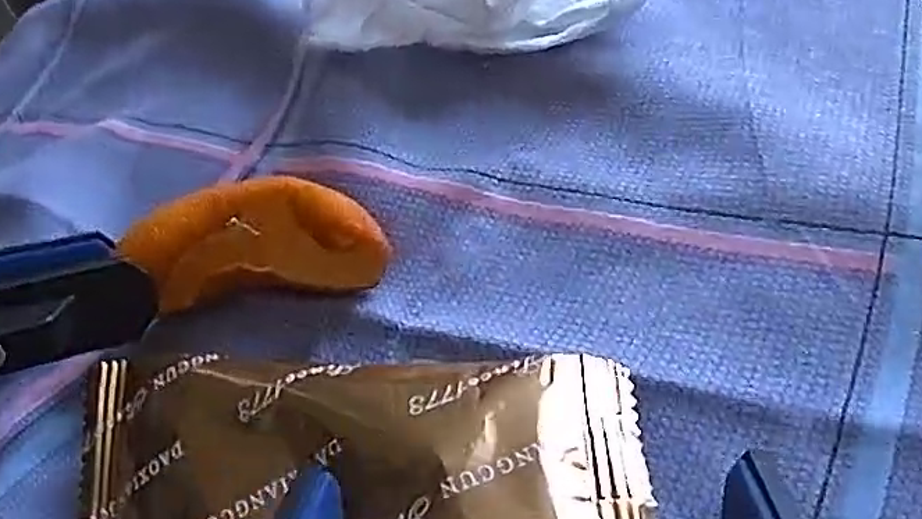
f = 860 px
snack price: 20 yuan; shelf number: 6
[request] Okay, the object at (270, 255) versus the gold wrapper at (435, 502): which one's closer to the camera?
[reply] The gold wrapper
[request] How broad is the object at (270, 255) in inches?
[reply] Roughly 0.9 inches
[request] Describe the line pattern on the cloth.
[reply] Crossing pink, dark and light blue stripes
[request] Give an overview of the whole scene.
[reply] A shiny gold-brown packet with printed lettering lies on a purple-blue cloth with crossing stripes. An orange curved object sits behind it, next to a black and blue part at the left edge. Something white and crumpled is at the top, and blue tips show along the bottom edge.
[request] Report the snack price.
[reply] 20 yuan
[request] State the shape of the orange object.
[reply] It is curved and elongated with a rounded end.
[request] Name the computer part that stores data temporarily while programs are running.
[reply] RAM
